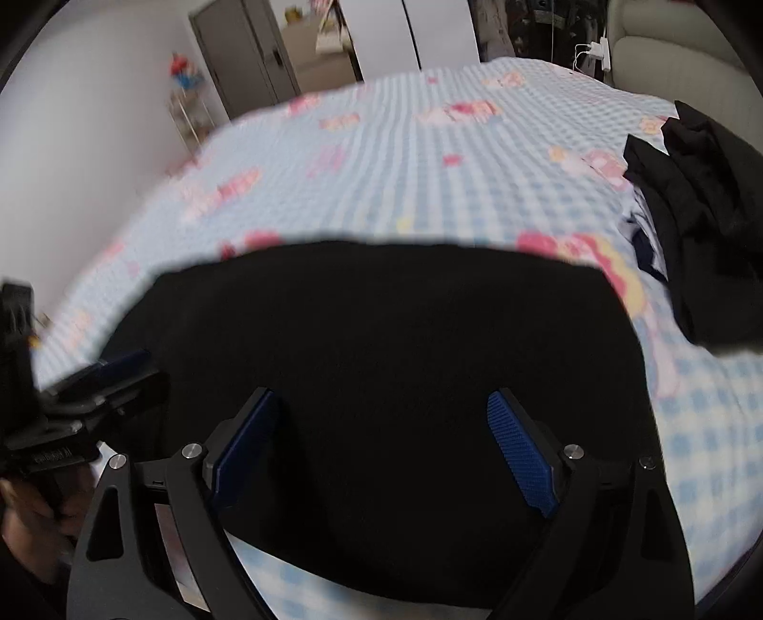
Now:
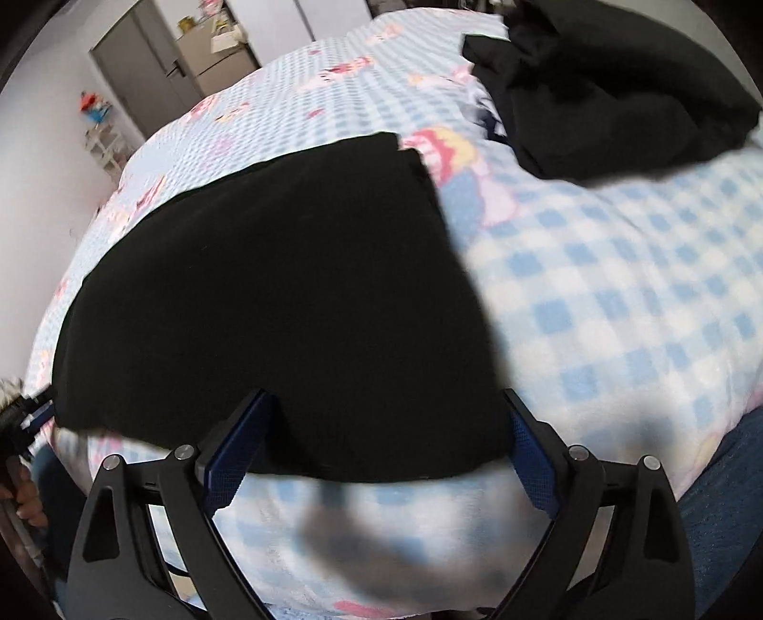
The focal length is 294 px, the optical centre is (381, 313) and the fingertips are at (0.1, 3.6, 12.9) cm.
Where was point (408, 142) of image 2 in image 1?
[570, 244]
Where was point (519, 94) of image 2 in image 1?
[691, 245]
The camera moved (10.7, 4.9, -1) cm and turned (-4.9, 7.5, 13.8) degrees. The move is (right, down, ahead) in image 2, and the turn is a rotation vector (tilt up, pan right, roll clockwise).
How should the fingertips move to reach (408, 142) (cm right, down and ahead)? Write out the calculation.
Match in image 1: (570, 244)
Lens distortion: too large to triangulate
Depth ~ 25.0 cm
Right of the camera ~ 2.7 cm
Down from the camera ~ -16.7 cm
From the fingertips = (right, down, depth) - fingertips = (2.7, -16.7, 25.0) - (0.1, 3.6, 12.9) = (2.6, -20.3, 12.1) cm
Between the fingers? no
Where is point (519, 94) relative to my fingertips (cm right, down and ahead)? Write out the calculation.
Match in image 1: (691, 245)
Lens distortion: too large to triangulate
Depth ~ 16.7 cm
Right of the camera ~ 11.1 cm
Down from the camera ~ -17.7 cm
From the fingertips = (right, down, depth) - fingertips = (11.1, -17.7, 16.7) - (0.1, 3.6, 12.9) = (11.0, -21.3, 3.8) cm
Between the fingers? no
